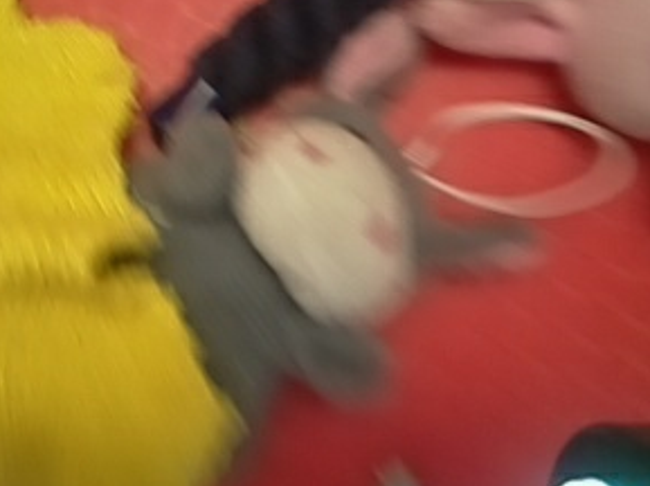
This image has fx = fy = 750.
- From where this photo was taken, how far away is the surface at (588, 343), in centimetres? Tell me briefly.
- The surface at (588, 343) is at a depth of 17.6 cm.
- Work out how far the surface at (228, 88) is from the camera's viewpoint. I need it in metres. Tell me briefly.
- The camera sees the surface at (228, 88) at a depth of 0.158 m.
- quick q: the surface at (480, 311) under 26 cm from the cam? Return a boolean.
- True
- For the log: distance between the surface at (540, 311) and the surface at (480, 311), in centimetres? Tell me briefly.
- The estimated distance from the surface at (480, 311) to the surface at (540, 311) is 1.4 cm.
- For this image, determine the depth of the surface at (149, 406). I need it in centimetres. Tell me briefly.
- From the lens, the surface at (149, 406) is about 15.3 cm away.
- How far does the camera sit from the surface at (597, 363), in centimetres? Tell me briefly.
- The estimated depth of the surface at (597, 363) from the camera is 17.6 cm.
